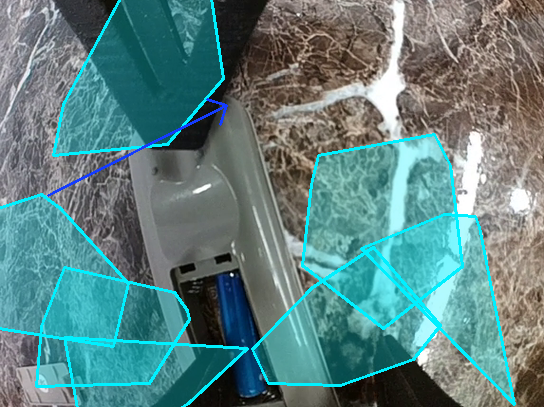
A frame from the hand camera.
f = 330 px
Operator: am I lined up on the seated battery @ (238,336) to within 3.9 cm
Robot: Yes.
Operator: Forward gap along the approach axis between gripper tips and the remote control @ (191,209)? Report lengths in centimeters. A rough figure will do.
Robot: 2
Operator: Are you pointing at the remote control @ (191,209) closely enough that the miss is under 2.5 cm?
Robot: No.
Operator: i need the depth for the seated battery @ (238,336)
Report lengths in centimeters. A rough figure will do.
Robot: 9
